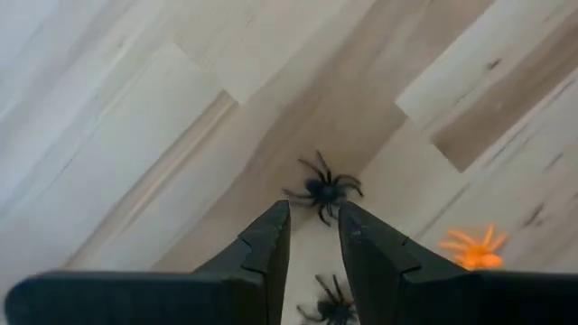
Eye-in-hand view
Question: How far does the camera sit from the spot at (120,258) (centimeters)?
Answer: 13.6 centimeters

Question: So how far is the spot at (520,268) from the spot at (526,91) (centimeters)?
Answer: 7.9 centimeters

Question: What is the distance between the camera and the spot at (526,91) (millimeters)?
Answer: 122 millimeters

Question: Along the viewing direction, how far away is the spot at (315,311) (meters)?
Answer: 0.136 meters

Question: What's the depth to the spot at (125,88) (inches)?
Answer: 5.0 inches

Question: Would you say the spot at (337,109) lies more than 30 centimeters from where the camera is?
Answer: nope

